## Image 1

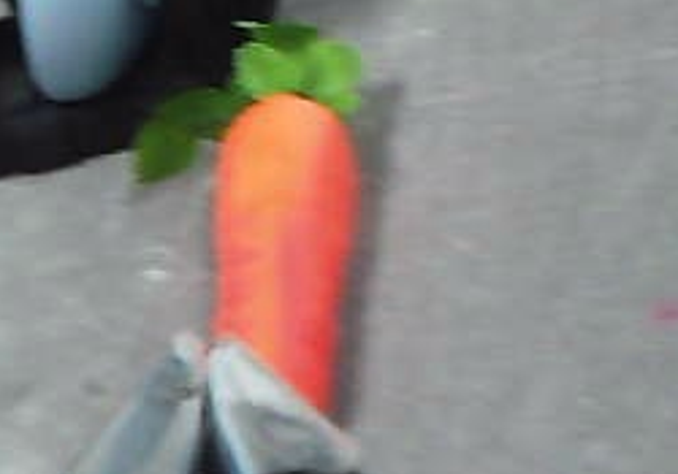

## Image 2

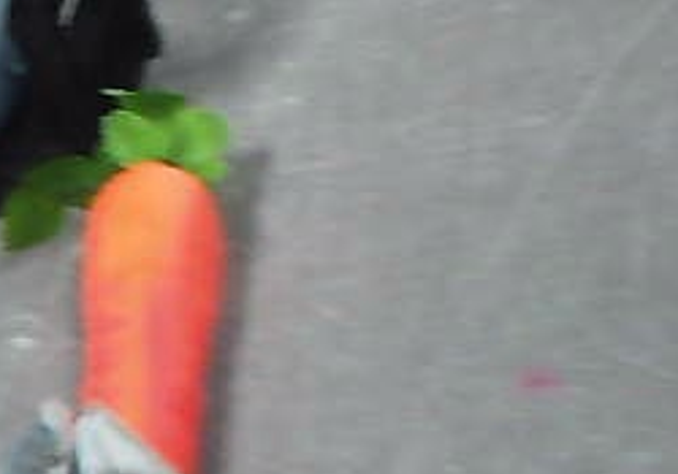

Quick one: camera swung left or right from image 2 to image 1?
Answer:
left
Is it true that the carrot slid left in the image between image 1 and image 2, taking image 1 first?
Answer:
yes
